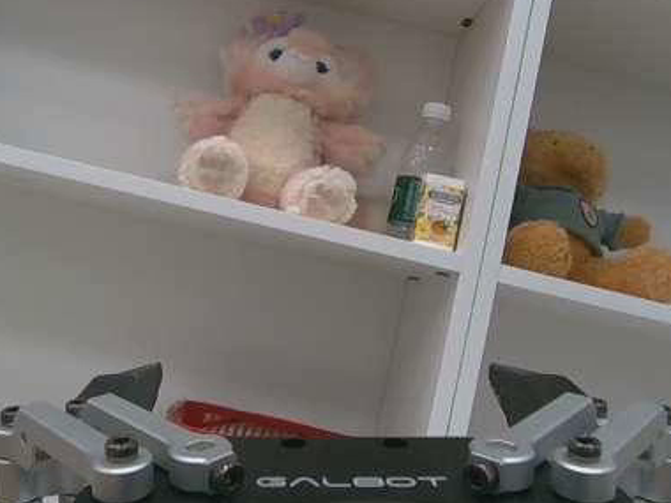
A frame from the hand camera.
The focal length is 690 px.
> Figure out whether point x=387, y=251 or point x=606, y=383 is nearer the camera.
point x=387, y=251
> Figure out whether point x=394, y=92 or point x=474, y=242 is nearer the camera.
point x=474, y=242
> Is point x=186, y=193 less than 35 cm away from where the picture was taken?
No.
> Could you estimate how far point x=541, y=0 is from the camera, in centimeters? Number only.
72.0
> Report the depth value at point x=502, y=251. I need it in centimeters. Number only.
69.7
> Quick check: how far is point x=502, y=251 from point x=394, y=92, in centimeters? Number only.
33.6
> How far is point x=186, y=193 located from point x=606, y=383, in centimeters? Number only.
62.2
